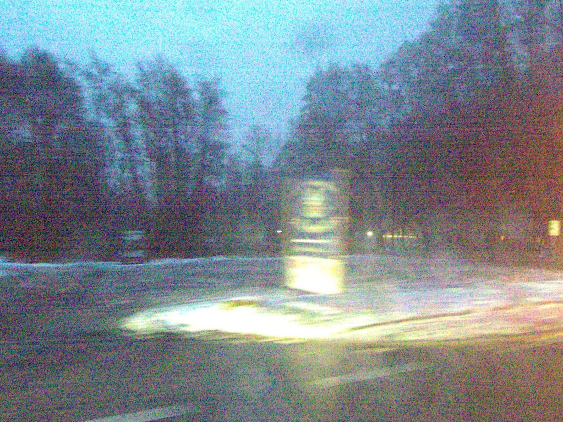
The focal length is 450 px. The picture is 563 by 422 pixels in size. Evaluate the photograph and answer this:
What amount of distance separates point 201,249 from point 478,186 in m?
27.3

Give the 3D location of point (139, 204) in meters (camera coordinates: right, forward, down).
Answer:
(-13.71, 44.22, -0.54)

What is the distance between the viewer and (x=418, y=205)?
5520cm

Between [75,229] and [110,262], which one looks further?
[75,229]

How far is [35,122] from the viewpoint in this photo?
116ft

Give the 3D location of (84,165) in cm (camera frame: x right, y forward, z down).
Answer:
(-1692, 3958, -376)

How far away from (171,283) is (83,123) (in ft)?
112

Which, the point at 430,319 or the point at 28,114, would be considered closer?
the point at 430,319

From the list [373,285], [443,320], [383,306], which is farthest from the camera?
[373,285]

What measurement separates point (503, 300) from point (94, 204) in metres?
45.5

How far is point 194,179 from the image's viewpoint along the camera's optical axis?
155 ft

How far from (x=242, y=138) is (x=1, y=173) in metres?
25.6

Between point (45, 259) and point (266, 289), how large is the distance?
22.8 metres

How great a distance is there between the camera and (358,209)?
55.4 metres

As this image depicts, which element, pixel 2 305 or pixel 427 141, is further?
pixel 427 141

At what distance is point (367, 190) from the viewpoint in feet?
165

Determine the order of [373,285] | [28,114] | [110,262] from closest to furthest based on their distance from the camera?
1. [373,285]
2. [110,262]
3. [28,114]

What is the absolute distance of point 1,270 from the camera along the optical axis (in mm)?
20789

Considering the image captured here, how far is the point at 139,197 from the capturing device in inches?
1841

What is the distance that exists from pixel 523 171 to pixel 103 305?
3625 cm

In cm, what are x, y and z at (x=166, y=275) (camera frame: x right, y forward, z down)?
(-432, 1704, 234)

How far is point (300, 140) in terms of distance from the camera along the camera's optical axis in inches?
2165

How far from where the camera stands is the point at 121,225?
30066 mm
